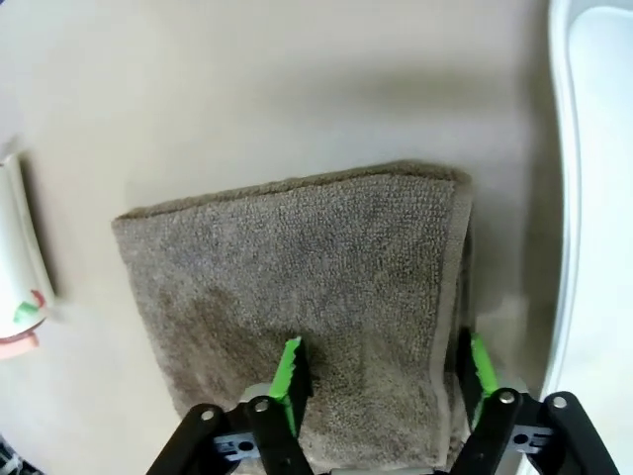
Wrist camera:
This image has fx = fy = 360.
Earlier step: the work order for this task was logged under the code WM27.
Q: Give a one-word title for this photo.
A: Folded
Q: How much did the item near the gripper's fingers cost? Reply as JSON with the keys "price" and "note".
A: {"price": null, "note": "The photo can't show what it cost."}
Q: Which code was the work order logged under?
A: WM27
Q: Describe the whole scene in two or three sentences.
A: A folded grey-brown cloth lies on a pale surface, with a black gripper with bright green on its fingers reaching in from the bottom edge. Part of a white object with a raised rim is visible on the right, and a white object with some red and green on it is partly in view on the left.
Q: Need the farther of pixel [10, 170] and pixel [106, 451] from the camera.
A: Farther: pixel [106, 451]
